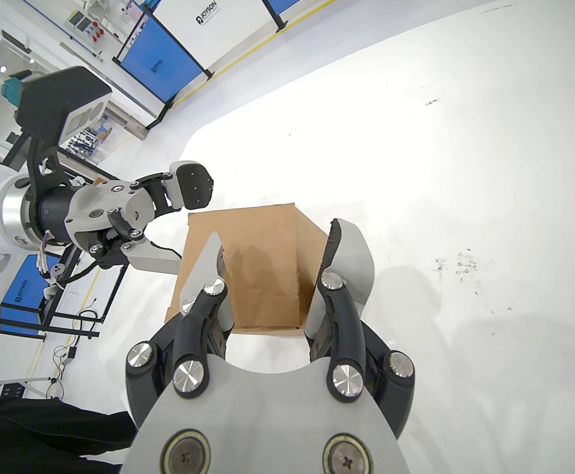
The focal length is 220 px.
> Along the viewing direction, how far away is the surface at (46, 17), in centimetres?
236.5 cm
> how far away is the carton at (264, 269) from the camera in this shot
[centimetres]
12.6 cm
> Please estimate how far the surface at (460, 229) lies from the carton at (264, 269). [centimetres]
14.9 cm
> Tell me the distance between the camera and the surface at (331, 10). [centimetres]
175.4 cm
